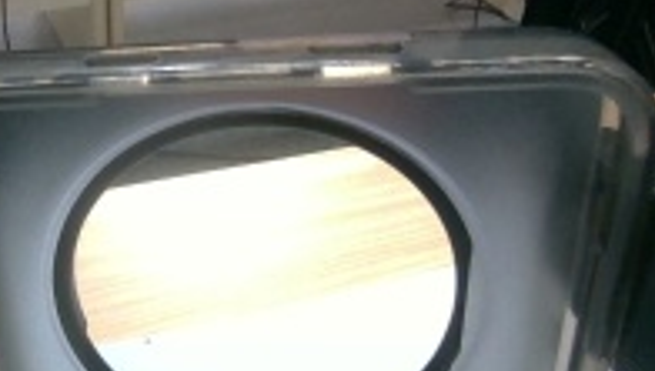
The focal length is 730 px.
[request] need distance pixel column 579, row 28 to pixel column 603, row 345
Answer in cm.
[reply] 149.9 centimetres
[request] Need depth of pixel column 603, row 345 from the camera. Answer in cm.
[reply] 9.1 centimetres
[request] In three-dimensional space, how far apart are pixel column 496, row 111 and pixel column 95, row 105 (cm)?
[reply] 4.1 centimetres
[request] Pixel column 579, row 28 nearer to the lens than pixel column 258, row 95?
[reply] no
